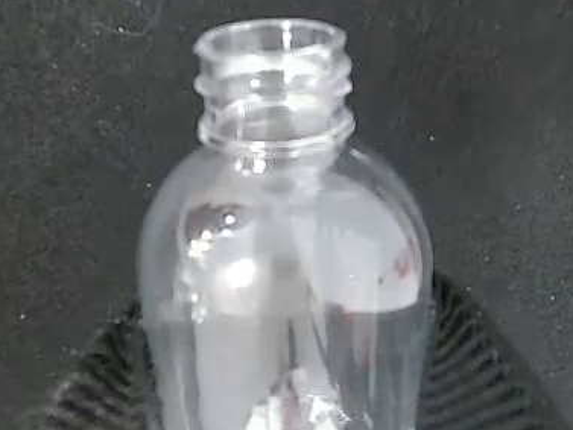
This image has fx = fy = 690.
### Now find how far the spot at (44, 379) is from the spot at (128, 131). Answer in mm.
65 millimetres

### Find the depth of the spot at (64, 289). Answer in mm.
159 millimetres

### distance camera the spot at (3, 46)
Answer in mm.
138 millimetres

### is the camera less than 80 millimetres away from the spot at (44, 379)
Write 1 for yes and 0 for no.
0

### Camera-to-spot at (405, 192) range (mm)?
155 millimetres

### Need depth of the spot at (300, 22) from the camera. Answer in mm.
139 millimetres

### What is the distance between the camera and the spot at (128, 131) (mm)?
146 millimetres

